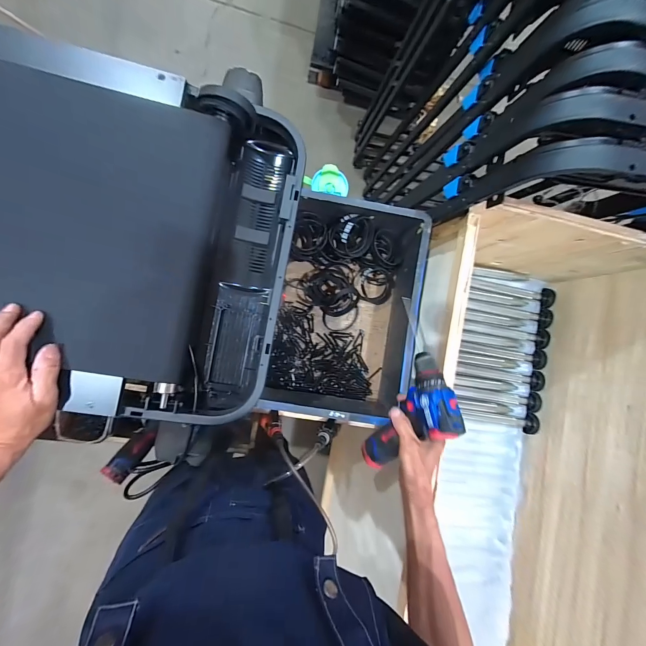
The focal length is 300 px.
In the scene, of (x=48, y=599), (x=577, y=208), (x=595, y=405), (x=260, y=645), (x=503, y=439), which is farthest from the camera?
(x=48, y=599)

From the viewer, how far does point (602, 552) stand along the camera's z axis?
80.4 cm

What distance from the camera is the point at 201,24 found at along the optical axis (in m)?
1.32

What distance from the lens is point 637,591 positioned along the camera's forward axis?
2.403 feet

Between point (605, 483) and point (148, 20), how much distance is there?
2399 millimetres

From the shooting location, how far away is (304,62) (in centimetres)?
141.7

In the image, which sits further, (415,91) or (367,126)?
(367,126)

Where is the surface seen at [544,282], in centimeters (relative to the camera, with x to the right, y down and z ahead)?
(77.3, -14.1, 105.7)

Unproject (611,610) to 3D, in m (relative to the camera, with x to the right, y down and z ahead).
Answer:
(0.731, 0.728, 0.766)

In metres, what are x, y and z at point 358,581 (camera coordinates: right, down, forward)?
(0.035, 0.259, 0.303)

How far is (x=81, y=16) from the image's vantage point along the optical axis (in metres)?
1.31

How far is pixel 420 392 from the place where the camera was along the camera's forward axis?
484mm

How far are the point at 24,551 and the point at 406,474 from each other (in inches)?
62.36

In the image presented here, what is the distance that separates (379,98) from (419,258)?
0.78 meters

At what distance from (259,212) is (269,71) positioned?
1.41 m

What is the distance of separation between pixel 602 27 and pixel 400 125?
0.65 meters

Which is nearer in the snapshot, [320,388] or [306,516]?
[306,516]

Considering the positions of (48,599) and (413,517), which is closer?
(413,517)

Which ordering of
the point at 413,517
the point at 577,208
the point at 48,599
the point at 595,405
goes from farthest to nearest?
the point at 48,599 → the point at 595,405 → the point at 577,208 → the point at 413,517

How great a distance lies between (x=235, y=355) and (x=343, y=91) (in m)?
1.45

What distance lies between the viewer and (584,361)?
0.91m

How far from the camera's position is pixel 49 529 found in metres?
1.17

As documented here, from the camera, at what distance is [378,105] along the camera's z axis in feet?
3.59
